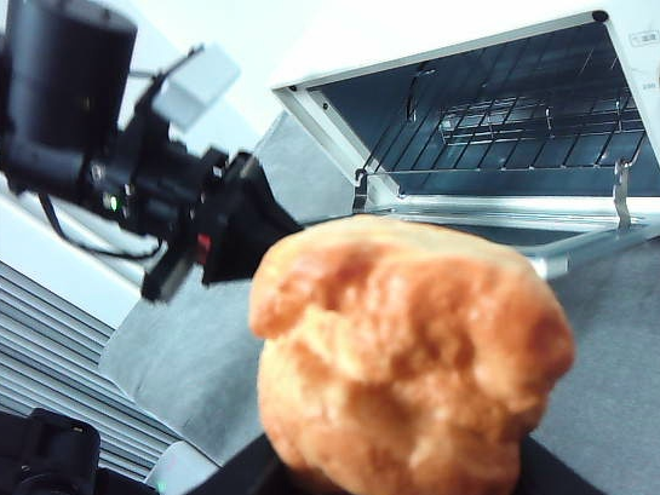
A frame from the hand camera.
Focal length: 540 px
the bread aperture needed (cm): 5
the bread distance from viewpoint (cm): 8
